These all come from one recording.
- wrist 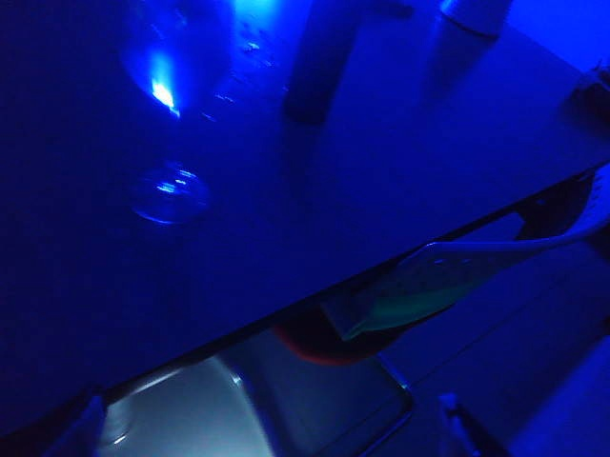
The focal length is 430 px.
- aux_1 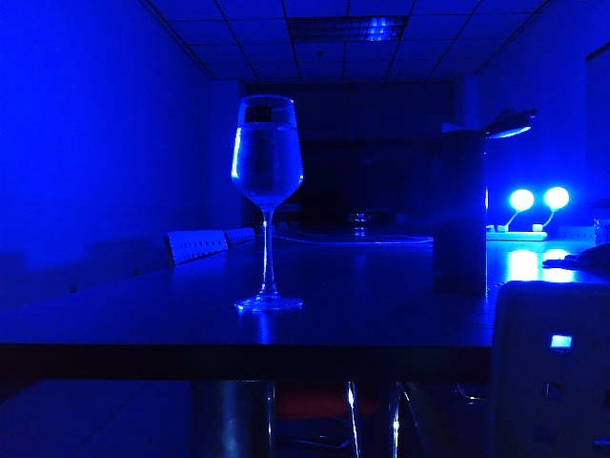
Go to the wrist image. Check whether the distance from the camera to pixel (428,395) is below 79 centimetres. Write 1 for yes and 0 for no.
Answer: 0
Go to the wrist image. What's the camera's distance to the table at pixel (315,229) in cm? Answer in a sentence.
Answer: It's 46 centimetres away.
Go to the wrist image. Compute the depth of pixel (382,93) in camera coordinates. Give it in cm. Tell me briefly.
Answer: Depth: 71 centimetres.
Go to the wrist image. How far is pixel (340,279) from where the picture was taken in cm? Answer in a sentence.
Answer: The depth is 43 centimetres.
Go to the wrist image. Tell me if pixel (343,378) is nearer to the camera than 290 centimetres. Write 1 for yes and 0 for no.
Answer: 1
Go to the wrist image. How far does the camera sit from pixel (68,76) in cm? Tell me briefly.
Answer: 51 centimetres.
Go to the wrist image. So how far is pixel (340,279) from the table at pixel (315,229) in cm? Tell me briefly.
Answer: About 7 centimetres, straight-line.
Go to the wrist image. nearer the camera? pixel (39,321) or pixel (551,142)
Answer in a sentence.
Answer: The nearer one is pixel (39,321).
